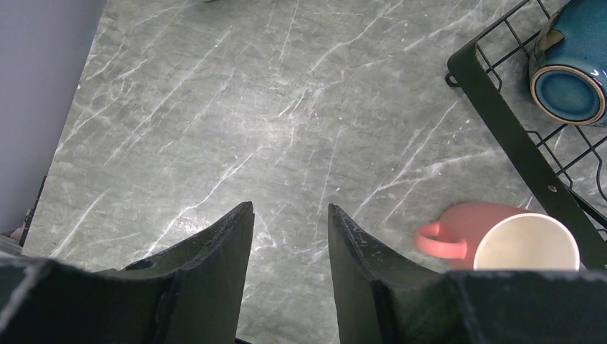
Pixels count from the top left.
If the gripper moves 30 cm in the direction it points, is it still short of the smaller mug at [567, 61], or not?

no

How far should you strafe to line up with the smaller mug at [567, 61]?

right 21.1 cm

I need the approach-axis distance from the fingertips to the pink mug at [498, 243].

6.6 cm

